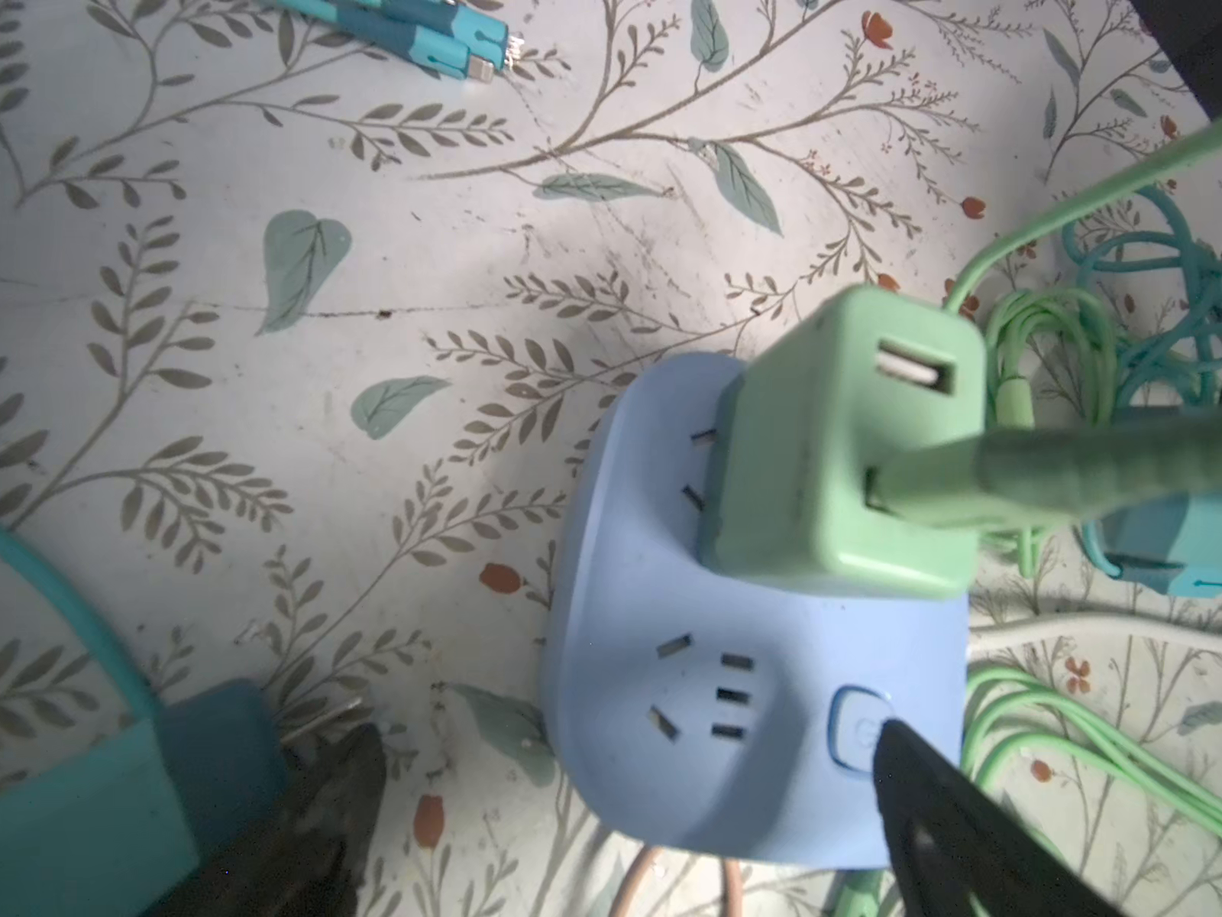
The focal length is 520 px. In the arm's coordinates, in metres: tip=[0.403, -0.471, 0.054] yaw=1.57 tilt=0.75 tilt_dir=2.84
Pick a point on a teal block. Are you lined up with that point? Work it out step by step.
Teal block: pixel (53, 811)
Going straight down, the gripper lands at: (617, 748)
Gap right in the picture ≈ -0.084 m
Gap up in the picture ≈ -0.001 m
Picture right, in the arm's axes = (cos(yaw), sin(yaw)) = (cos(1.57), sin(1.57)) = (0.001, 1.000)
Picture up, in the arm's axes = (-sin(yaw), cos(yaw)) = (-1.000, 0.001)
Move = gap right · picture right + gap up · picture up = -0.084 · (0.001, 1.000) + (-0.001) · (-1.000, 0.001) = (0.001, -0.084) m
Goal = tip + move = (0.403, -0.471) + (0.001, -0.084) = (0.404, -0.555) m
Length of the move = √(0.001² + (-0.084)²) = 0.084 m
Lined up (within 0.02 m)? 0.084 ≥ 0.02, so no
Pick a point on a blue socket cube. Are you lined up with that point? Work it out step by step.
Blue socket cube: pixel (727, 682)
Going straight down, the gripper lands at: (617, 748)
Gap right in the picture ≈ 0.024 m
Gap up in the picture ≈ 0.010 m
Picture right, in the arm's axes = (cos(yaw), sin(yaw)) = (cos(1.57), sin(1.57)) = (0.001, 1.000)
Picture up, in the arm's axes = (-sin(yaw), cos(yaw)) = (-1.000, 0.001)
Move = gap right · picture right + gap up · picture up = 0.024 · (0.001, 1.000) + 0.010 · (-1.000, 0.001) = (-0.010, 0.024) m
Goal = tip + move = (0.403, -0.471) + (-0.010, 0.024) = (0.393, -0.447) m
Length of the move = √((-0.010)² + 0.024²) = 0.026 m
Lined up (within 0.02 m)? 0.026 ≥ 0.02, so no
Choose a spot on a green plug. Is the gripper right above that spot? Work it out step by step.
Green plug: pixel (830, 444)
Going straight down, the gripper lands at: (617, 748)
Gap right in the picture ≈ 0.018 m
Gap up in the picture ≈ 0.045 m
Picture right, in the arm's axes = (cos(yaw), sin(yaw)) = (cos(1.57), sin(1.57)) = (0.001, 1.000)
Picture up, in the arm's axes = (-sin(yaw), cos(yaw)) = (-1.000, 0.001)
Move = gap right · picture right + gap up · picture up = 0.018 · (0.001, 1.000) + 0.045 · (-1.000, 0.001) = (-0.045, 0.018) m
Goal = tip + move = (0.403, -0.471) + (-0.045, 0.018) = (0.358, -0.453) m
Length of the move = √((-0.045)² + 0.018²) = 0.048 m
Lined up (within 0.02 m)? 0.048 ≥ 0.02, so no
